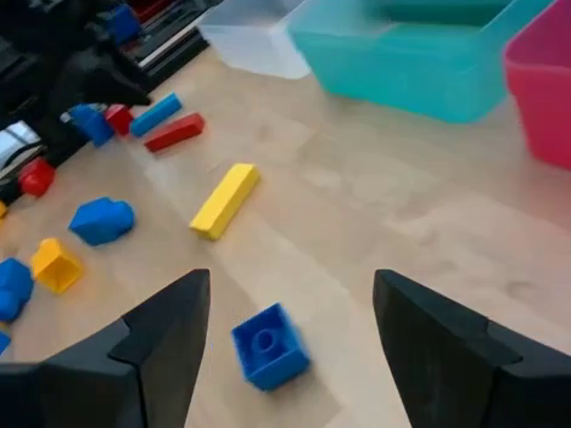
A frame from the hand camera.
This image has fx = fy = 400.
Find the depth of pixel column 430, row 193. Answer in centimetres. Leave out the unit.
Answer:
25.5
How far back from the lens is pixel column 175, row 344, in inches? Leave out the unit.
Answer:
3.0
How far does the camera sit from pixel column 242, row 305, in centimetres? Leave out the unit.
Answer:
25.7
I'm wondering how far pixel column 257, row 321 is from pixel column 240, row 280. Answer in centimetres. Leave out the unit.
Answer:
5.9
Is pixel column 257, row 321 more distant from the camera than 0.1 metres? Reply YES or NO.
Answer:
YES.
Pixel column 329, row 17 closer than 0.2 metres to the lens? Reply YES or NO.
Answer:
NO.
